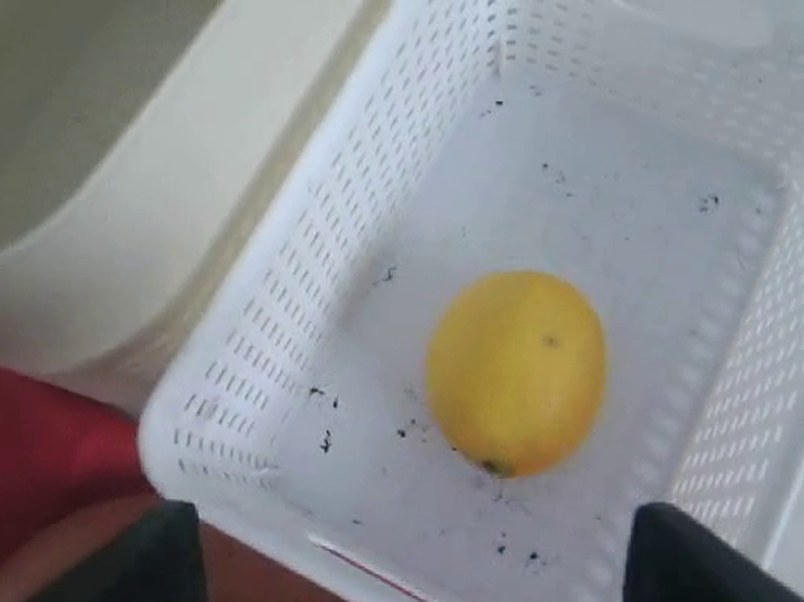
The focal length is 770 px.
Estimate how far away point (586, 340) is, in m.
0.248
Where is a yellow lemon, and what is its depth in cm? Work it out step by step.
Pixel: (517, 347)
Opposite edges: (515, 272), (515, 474)
Apparent size = 474 - 272 = 202 px
Actual size: about 6.4 cm
Depth = focal length * actual size / apparent size = 770 * 6.4 / 202 = 24.4 cm
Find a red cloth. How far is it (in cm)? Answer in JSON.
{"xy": [21, 453], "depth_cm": 27.7}
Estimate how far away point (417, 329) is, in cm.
28.4
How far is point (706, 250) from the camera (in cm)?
28.4
